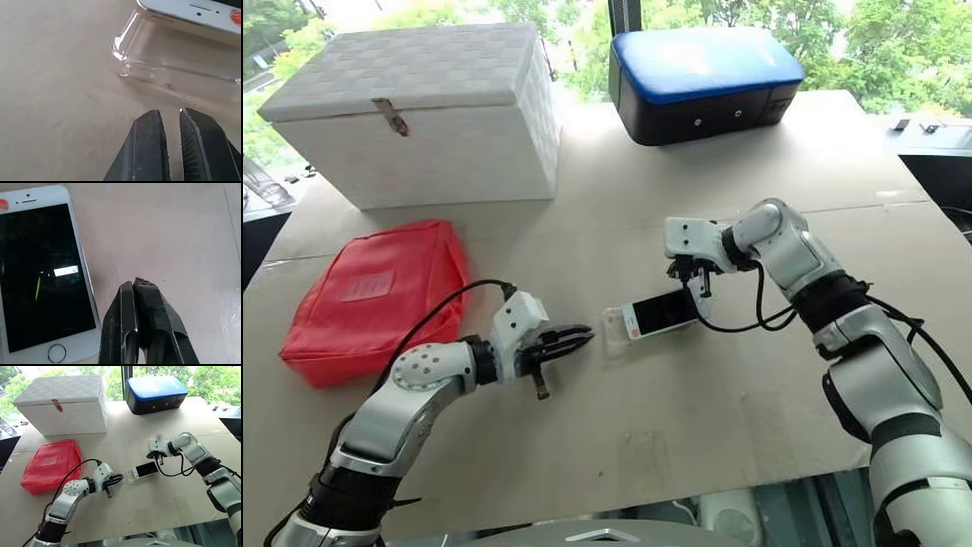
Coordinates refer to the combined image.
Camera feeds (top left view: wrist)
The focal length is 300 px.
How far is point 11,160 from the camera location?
97 millimetres

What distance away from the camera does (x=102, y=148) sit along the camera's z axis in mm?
100

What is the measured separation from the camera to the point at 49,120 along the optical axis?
0.11 meters

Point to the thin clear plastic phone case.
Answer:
[188, 67]

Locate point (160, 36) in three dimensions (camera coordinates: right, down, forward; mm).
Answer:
(17, -23, 128)

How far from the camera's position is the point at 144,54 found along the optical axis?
12.3cm

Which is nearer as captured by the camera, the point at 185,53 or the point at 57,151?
the point at 57,151

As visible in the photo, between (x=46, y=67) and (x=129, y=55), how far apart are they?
3.3cm

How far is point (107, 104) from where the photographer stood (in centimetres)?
11.2

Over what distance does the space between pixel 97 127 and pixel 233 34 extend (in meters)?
0.07

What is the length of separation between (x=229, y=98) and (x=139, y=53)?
41 millimetres

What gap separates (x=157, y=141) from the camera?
0.08 meters

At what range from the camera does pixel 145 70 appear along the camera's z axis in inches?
4.69

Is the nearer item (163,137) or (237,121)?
(163,137)

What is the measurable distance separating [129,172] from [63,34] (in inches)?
3.23

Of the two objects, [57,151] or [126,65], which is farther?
[126,65]

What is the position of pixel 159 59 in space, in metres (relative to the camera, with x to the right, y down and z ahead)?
(0.016, -0.013, 0.122)

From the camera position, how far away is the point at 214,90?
119 mm
